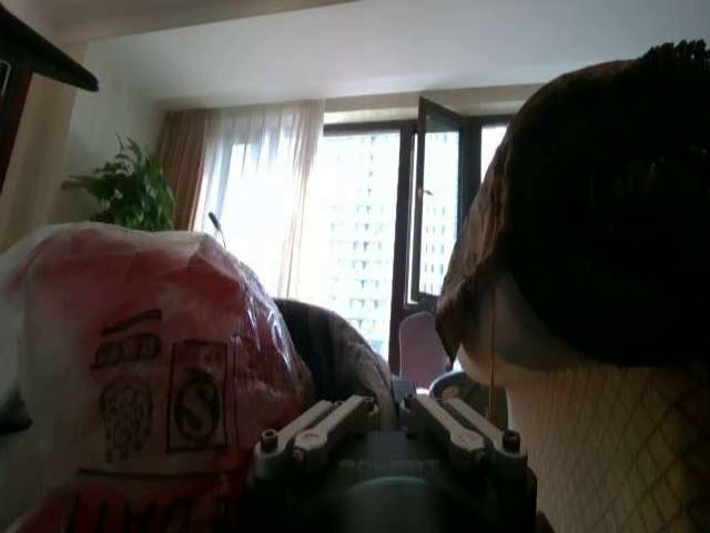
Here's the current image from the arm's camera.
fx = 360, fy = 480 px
- How distant is the spot at pixel (212,112) from the spot at pixel (506,80)? Give it in centimeters.
- Roughly 271 cm
- does the spot at pixel (506,80) sit closer to the lens than the spot at pixel (212,112) does
- Yep
- Tell me how far into the scene the spot at pixel (180,94) sits, measured from the camera. Give it in centimeters.
- Roughly 339 cm
